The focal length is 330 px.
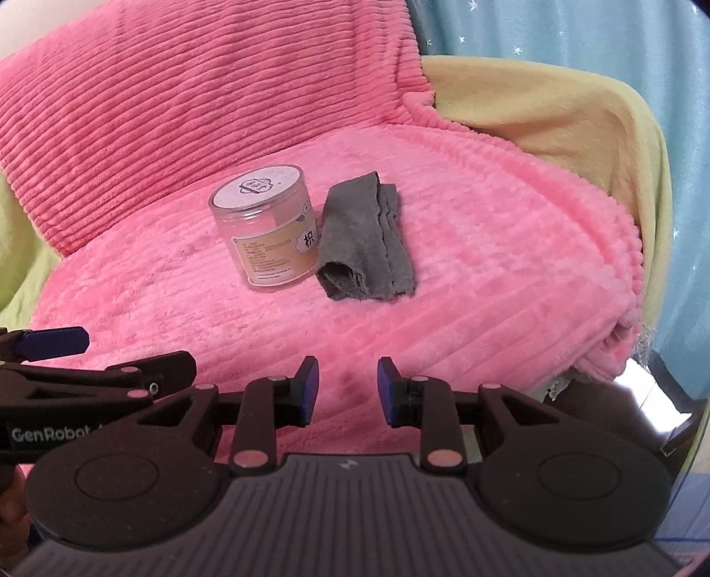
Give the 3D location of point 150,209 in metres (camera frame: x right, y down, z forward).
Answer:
(-0.353, -0.137, 0.497)

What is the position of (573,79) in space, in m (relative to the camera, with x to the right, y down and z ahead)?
(0.306, -0.283, 0.305)

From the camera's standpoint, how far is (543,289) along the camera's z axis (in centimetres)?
22.1

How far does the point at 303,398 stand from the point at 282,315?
0.544ft

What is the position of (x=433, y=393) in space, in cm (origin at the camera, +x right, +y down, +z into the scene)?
(2.3, 3.0, 8.7)

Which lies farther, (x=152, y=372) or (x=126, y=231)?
(x=126, y=231)

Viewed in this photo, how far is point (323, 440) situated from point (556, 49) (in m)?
0.72

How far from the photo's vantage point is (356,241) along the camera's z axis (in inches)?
10.82

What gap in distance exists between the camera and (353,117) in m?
0.62

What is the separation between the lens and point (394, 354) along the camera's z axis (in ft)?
0.69

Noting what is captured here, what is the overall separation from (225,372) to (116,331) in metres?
0.16

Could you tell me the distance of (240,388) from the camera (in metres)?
0.20

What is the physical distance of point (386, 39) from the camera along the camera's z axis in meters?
0.52

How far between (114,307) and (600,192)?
62.3cm

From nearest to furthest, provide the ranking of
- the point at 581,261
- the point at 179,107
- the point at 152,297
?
the point at 581,261 < the point at 152,297 < the point at 179,107

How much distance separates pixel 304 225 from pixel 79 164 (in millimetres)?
475

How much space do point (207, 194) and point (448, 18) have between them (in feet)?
2.04

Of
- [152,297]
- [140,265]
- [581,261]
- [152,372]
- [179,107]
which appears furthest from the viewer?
[179,107]

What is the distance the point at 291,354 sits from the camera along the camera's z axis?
0.735 feet

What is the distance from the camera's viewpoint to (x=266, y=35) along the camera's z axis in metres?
0.45

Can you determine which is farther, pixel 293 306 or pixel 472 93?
pixel 472 93

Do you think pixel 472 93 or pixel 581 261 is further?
pixel 472 93

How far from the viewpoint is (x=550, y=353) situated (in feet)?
0.64
